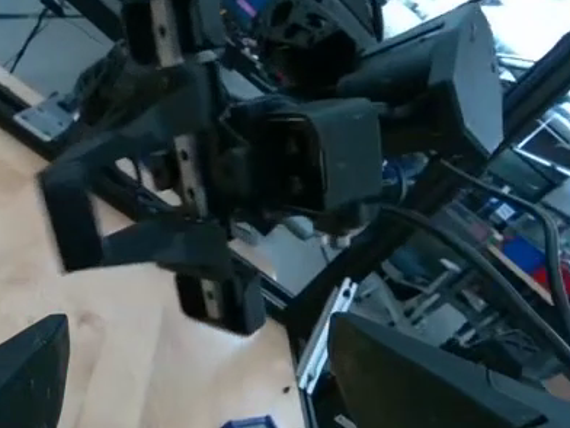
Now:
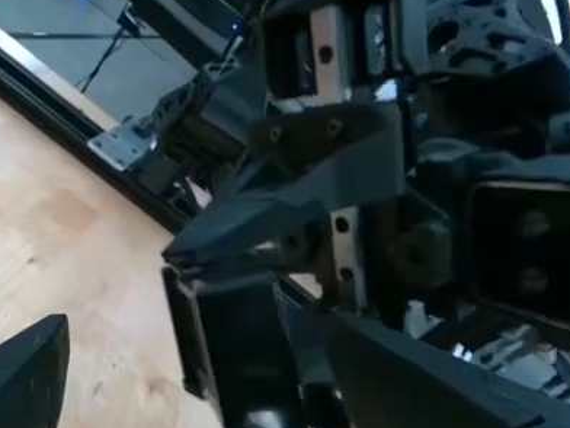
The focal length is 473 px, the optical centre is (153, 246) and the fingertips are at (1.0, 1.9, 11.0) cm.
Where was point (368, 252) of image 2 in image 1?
[204, 175]
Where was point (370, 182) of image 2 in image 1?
[184, 120]
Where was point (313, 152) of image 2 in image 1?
[149, 101]
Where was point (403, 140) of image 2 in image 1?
[210, 90]
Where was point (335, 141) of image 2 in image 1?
[163, 93]
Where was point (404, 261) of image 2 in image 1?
[222, 177]
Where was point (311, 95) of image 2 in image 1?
[158, 61]
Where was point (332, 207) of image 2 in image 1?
[165, 140]
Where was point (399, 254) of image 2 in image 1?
[218, 172]
